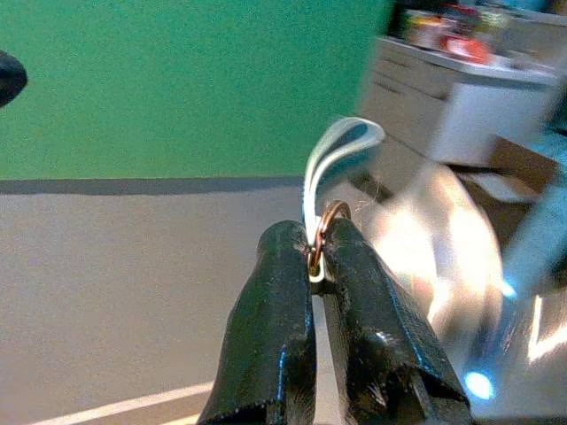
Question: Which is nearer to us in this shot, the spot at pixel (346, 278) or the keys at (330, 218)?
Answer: the spot at pixel (346, 278)

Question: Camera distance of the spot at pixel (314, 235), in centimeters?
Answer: 9.2 centimeters

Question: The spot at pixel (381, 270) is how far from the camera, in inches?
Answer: 2.8 inches

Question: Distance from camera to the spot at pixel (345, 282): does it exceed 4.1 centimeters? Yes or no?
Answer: yes

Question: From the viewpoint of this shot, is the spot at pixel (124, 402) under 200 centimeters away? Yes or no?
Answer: yes

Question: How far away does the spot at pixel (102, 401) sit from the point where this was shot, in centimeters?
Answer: 82.0 centimeters

